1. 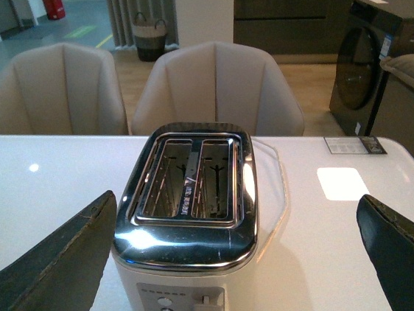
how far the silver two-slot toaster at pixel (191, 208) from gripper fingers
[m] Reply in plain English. It measures 0.216 metres.
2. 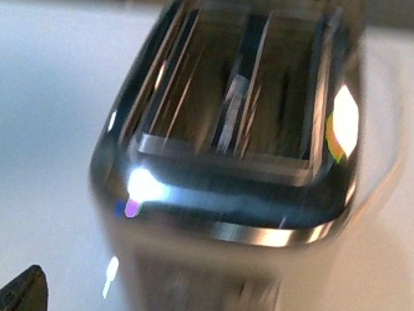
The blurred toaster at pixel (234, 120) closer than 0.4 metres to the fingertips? yes
